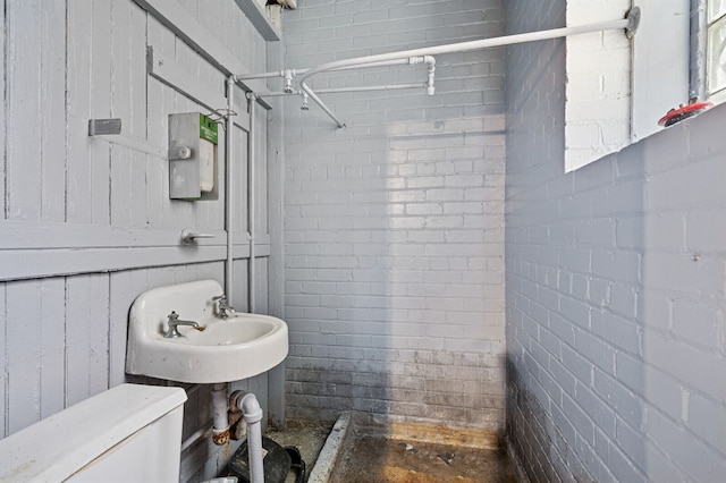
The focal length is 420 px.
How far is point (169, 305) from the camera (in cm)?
131.0
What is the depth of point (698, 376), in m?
0.732
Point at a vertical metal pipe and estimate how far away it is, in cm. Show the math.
Position in the image: (229, 188)
Opposite edges: (229, 302), (231, 75)
Size in the image = √((231 − 229)² + (302 − 75)²) = 227 px
Real size ≈ 89.7 cm
Depth = focal length × real size / size in the image = 420 × 89.7 / 227 = 166.0 cm
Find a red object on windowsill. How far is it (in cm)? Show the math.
Position in the image: (683, 112)
Opposite edges: (658, 123), (711, 102)
Size in the image = √((711 − 658)² + (123 − 102)²) = 57 px
Real size ≈ 12.3 cm
Depth = focal length × real size / size in the image = 420 × 12.3 / 57 = 90.6 cm
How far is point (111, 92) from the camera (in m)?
1.147
